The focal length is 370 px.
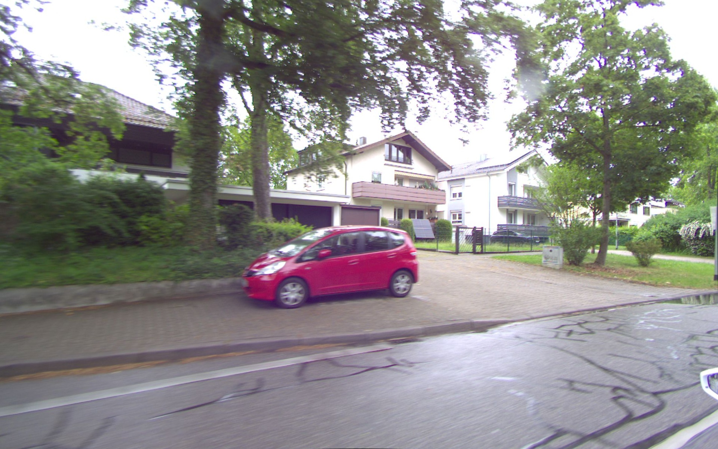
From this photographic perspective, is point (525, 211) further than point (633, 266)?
Yes

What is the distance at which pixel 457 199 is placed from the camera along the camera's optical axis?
41213 mm

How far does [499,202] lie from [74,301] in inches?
1418

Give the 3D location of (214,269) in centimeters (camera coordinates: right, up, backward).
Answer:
(-330, -92, -826)

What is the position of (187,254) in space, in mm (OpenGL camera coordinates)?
(-3967, -605, -8411)

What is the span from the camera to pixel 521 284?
10.3 m

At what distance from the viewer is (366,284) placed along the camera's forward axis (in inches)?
306

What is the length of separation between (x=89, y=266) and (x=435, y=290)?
730cm

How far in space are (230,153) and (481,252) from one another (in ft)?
41.5

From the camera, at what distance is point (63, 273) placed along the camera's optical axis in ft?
22.6

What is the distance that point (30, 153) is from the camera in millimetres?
13784

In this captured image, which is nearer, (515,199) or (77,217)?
(77,217)

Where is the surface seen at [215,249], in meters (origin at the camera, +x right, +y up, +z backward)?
(-3.69, -0.53, -9.30)

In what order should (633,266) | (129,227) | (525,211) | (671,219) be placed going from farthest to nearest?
(525,211), (671,219), (633,266), (129,227)

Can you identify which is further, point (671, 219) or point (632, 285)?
point (671, 219)

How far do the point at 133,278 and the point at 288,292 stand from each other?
324 centimetres

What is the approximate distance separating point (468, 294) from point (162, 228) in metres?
7.67

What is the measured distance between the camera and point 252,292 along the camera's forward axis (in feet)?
22.8

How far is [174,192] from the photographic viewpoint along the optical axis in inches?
675

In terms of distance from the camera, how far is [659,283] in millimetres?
11875

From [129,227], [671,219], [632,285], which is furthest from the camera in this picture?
[671,219]

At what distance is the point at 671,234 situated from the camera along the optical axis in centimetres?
3084

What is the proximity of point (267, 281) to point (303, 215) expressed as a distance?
43.6 feet
